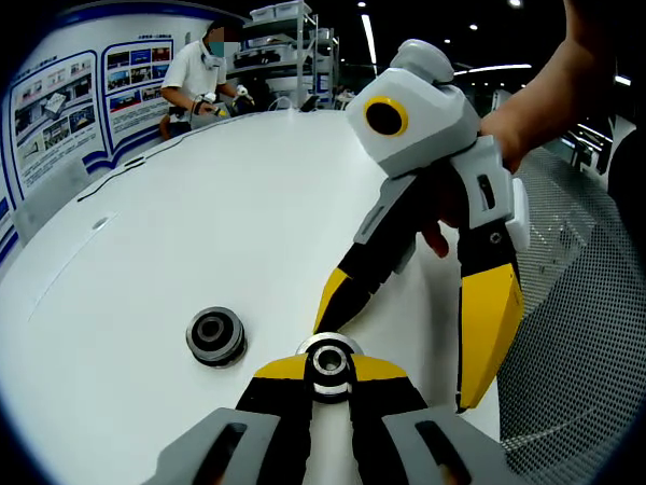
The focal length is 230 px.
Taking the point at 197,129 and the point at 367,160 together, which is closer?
the point at 367,160

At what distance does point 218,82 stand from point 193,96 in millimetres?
344

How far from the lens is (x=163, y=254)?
217 mm

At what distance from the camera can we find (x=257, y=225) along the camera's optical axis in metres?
0.259

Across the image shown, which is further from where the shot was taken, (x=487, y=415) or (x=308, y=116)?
(x=308, y=116)

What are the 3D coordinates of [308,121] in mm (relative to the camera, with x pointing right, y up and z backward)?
(-68, 564, -955)

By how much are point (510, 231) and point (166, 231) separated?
34.2cm

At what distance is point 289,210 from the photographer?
11.27 inches

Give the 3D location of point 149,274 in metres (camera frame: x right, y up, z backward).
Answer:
(-0.187, -0.032, -0.192)

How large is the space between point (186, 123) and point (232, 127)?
550 mm

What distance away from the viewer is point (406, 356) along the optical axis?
5.37 inches

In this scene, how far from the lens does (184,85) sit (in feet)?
3.175

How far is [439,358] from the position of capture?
0.132 m

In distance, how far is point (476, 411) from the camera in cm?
9.4

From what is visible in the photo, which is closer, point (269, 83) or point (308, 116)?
point (308, 116)

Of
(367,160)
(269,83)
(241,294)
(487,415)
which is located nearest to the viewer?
(487,415)

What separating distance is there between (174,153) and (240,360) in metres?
0.782

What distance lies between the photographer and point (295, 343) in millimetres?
146

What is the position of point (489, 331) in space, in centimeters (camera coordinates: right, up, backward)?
(6.5, -3.4, -6.6)

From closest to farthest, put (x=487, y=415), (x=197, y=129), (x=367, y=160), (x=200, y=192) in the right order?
1. (x=487, y=415)
2. (x=200, y=192)
3. (x=367, y=160)
4. (x=197, y=129)

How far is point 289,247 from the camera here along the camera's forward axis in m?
0.228

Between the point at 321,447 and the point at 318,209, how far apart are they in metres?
0.254
